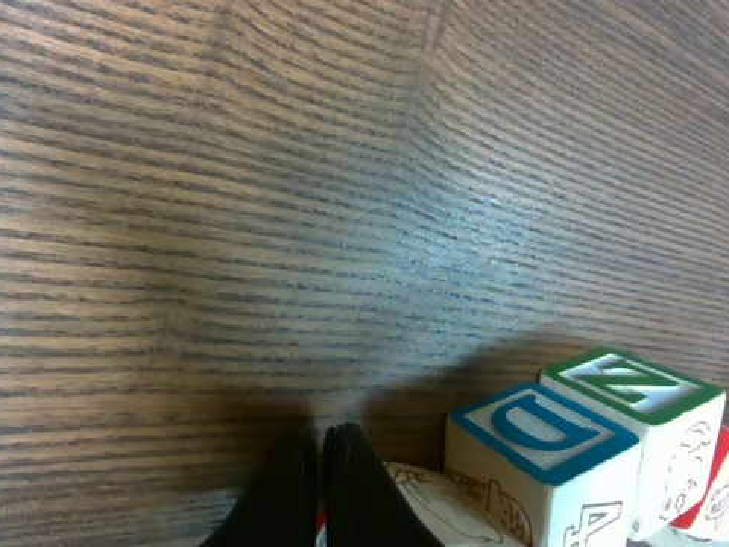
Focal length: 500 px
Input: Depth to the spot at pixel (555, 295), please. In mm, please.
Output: approximately 129 mm
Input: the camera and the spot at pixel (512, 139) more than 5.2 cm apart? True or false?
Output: true
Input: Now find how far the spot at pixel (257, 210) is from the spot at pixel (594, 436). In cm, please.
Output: approximately 8.1 cm
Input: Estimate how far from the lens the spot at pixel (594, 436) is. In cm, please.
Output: approximately 10.3 cm
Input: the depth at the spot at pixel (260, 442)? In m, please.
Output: approximately 0.093 m
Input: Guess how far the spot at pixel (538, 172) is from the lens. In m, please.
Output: approximately 0.115 m
